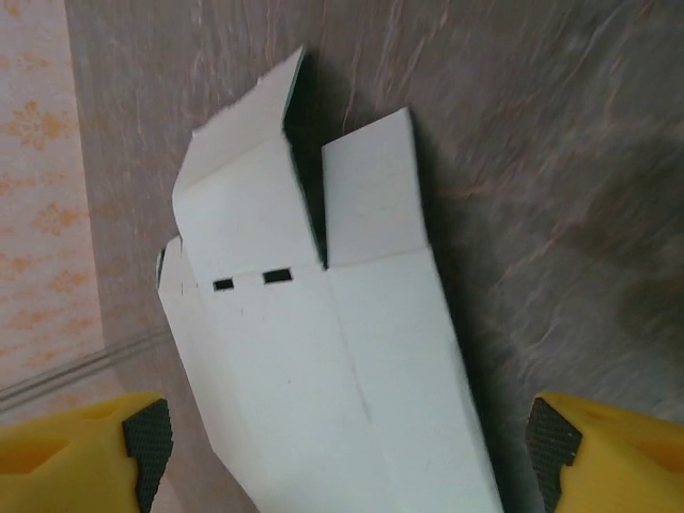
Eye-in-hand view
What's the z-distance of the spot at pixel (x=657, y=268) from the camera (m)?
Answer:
0.093 m
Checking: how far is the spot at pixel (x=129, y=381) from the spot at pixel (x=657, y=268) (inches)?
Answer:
30.1 in
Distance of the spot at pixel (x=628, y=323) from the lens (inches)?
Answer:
4.0 in
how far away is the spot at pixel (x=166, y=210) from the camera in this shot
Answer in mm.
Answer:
316 mm
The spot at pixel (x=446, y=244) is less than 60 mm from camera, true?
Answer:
No
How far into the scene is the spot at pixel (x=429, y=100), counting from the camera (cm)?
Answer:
12.3 cm
